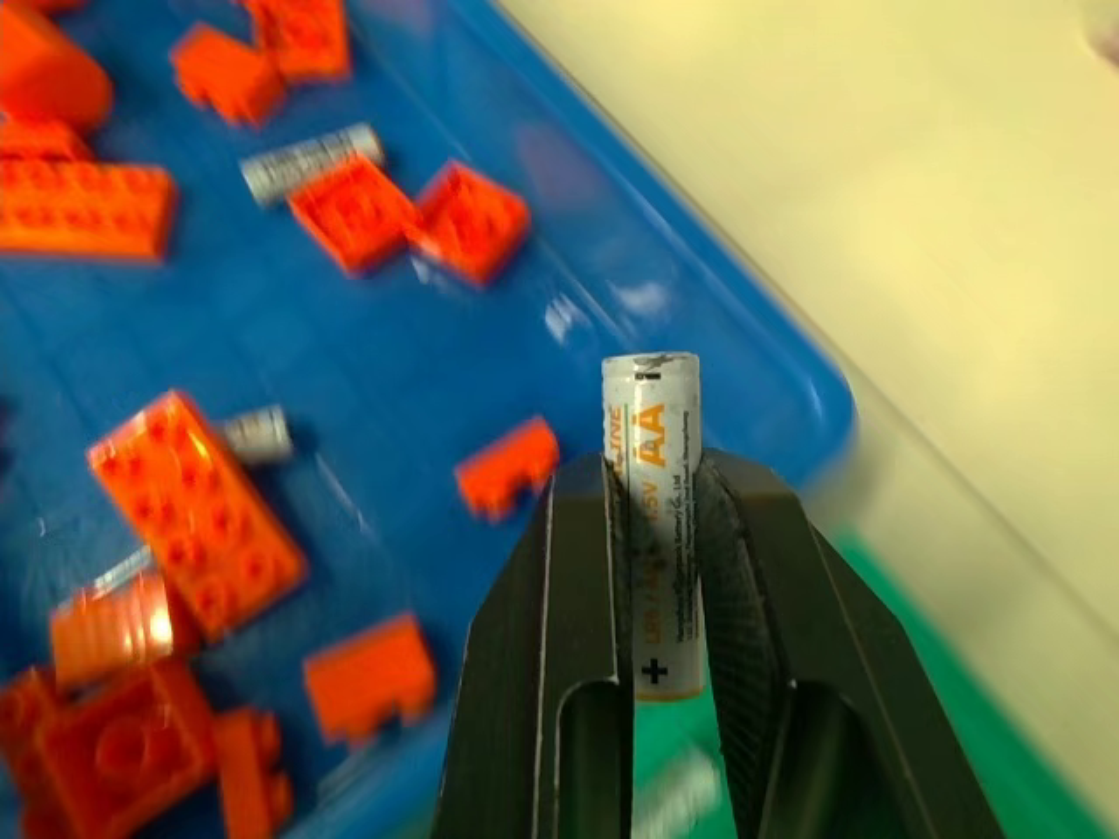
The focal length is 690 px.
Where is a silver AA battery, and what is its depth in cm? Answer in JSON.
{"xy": [653, 542], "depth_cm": 9.2}
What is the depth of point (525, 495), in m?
0.208
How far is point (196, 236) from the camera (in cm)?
23.2
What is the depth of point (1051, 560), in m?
0.222
